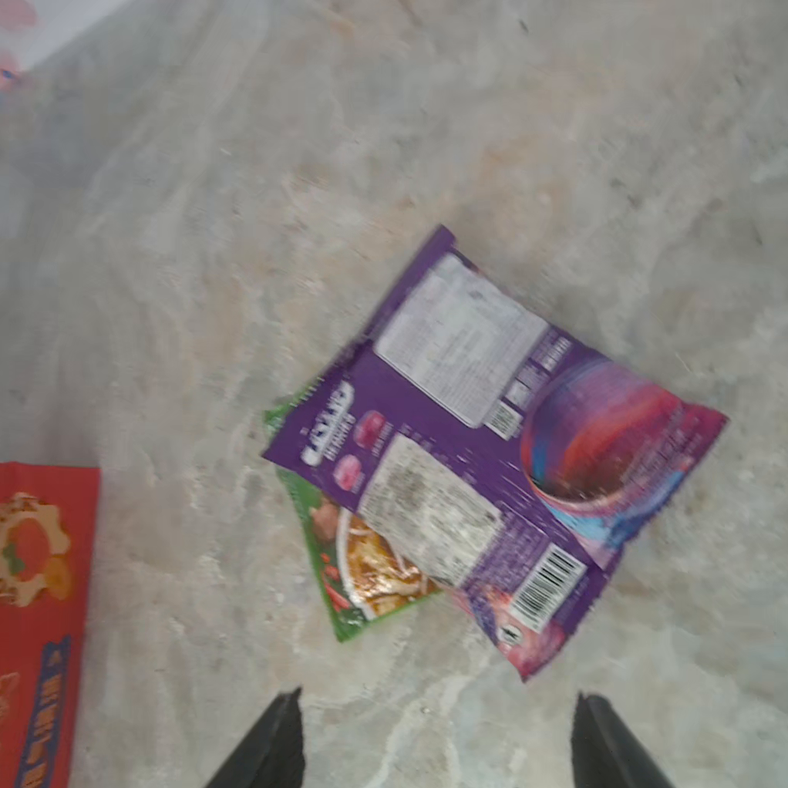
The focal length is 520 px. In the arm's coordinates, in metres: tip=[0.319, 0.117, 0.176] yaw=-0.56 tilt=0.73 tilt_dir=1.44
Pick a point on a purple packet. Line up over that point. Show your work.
Purple packet: at (501, 449)
Spot straight below the gripper: (548, 614)
Offset right in the image ≈ -0.015 m
Offset up in the image ≈ 0.065 m
Image right, in the arm's axes = (cos(yaw), sin(yaw)) = (cos(-0.56), sin(-0.56)) = (0.847, -0.531)
Image up, in the arm's axes = (-sin(yaw), cos(yaw)) = (0.531, 0.847)
Move = offset right × image right + offset up × image up = -0.015 × (0.847, -0.531) + 0.065 × (0.531, 0.847) = (0.022, 0.063) m
New position = tip + move = (0.319, 0.117) + (0.022, 0.063) = (0.341, 0.180) m
Length of the move = √(0.022² + 0.063²) = 0.067 m
Lined up before moving (within 0.02 m)? 0.067 ≥ 0.02, so no
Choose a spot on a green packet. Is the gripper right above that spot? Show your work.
Green packet: at (367, 577)
Spot straight below the gripper: (548, 614)
Offset right in the image ≈ -0.090 m
Offset up in the image ≈ 0.012 m
Image right, in the arm's axes = (cos(yaw), sin(yaw)) = (cos(-0.56), sin(-0.56)) = (0.847, -0.531)
Image up, in the arm's axes = (-sin(yaw), cos(yaw)) = (0.531, 0.847)
Move = offset right × image right + offset up × image up = -0.090 × (0.847, -0.531) + 0.012 × (0.531, 0.847) = (-0.070, 0.058) m
New position = tip + move = (0.319, 0.117) + (-0.070, 0.058) = (0.249, 0.175) m
Length of the move = √((-0.070)² + 0.058²) = 0.091 m
Lined up (within 0.02 m)? 0.091 ≥ 0.02, so no
